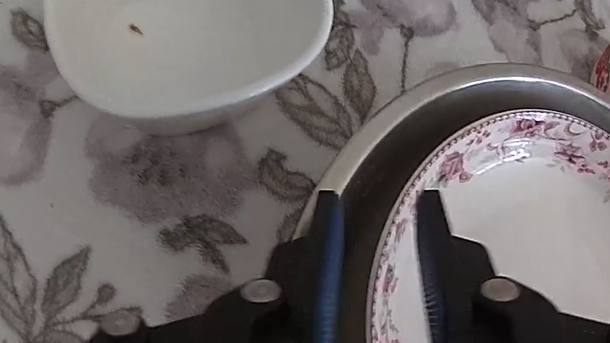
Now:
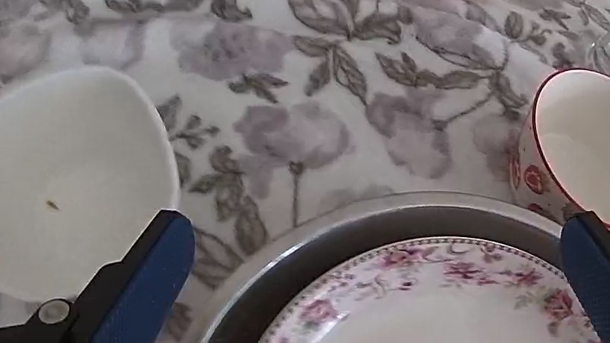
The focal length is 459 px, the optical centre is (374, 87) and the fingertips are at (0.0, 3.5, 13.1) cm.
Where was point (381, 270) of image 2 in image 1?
[509, 135]
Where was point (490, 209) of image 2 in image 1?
[600, 101]
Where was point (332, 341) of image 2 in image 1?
[455, 200]
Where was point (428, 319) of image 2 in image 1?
[535, 196]
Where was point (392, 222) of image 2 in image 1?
[527, 88]
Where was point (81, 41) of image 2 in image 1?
out of view
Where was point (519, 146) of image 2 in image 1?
out of view
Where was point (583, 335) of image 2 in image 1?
out of view
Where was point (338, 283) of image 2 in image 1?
[476, 138]
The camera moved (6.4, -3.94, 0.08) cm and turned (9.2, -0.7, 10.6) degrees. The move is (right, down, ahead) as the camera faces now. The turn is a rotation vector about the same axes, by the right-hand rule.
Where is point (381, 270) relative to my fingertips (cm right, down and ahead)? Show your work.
Match in image 1: (509, 135)
Lens distortion: small
Corrected for the turn = (509, 135) rotated by (-9.2, 0.7, -10.6) degrees = (532, 184)
Disparity in x = 532 - 381 = 151 px
Pixels from centre = 532 - 374 = 158 px
Depth = (focal length * move right - pixels from centre * move ahead) / disparity = (459 * 6.4 - 158 * 0.08) / 151 = (2937.6 - 12.64) / 151 = 2924.96 / 151 = 19.4 cm
Right of the camera: about 0.3 cm
Down from the camera: about 8.2 cm
From the fingertips = (right, down, depth) - fingertips = (0.3, 8.2, 19.4) - (0.0, 3.5, 13.1) = (0.3, 4.7, 6.3) cm
Between the fingers? no
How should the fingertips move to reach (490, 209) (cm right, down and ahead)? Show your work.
Match in image 1: (600, 101)
Lens distortion: too large to triangulate
Estimated depth: about 20.7 cm
Right of the camera: about 5.5 cm
Down from the camera: about 5.8 cm
From the fingertips = (right, down, depth) - fingertips = (5.5, 5.8, 20.7) - (0.0, 3.5, 13.1) = (5.5, 2.3, 7.6) cm
Between the fingers? no
